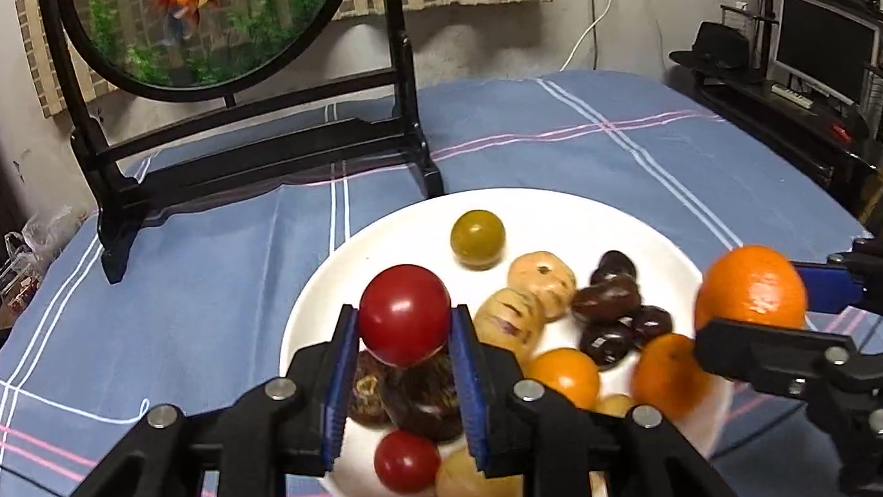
Operator: Which of the red tomato at (x=404, y=314) or the smaller orange fruit at (x=670, y=375) would a right-to-left scan of the image pass over first?
(A) the red tomato
(B) the smaller orange fruit
Robot: B
Operator: With a barrier placed midway between the smaller orange fruit at (x=670, y=375) and the red tomato at (x=404, y=314), which side of it in the image, right or left, would the arm reach to grab the smaller orange fruit at (x=670, y=375)?
(A) left
(B) right
Robot: B
